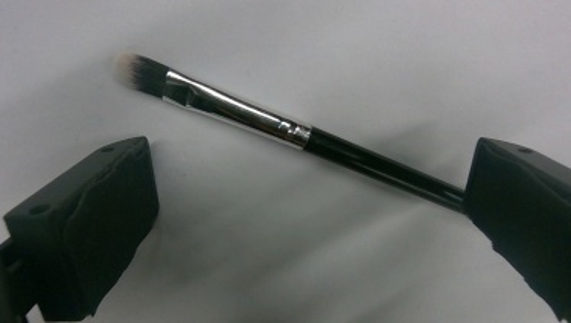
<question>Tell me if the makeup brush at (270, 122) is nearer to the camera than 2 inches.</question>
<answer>Nope.</answer>
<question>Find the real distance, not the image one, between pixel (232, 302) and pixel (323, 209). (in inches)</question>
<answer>1.6</answer>
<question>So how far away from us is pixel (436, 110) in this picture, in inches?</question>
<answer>4.1</answer>
